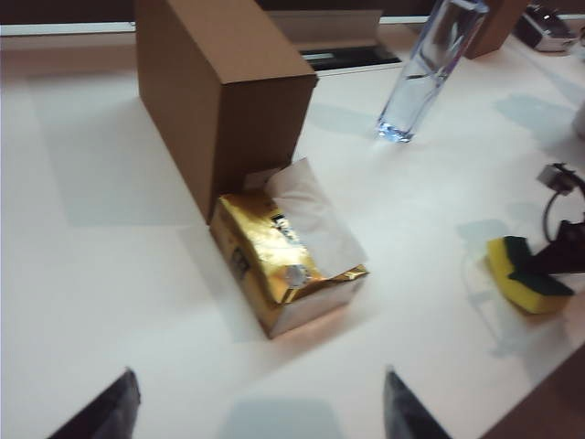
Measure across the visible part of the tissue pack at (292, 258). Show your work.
Physical span ≈ 13.7 cm
Edges: (255, 190), (322, 313)
Span in the image = √((322 - 255)² + (313 - 190)²) = 140 px
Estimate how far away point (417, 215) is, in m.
0.546
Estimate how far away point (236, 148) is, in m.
0.377
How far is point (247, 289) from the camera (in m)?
0.384
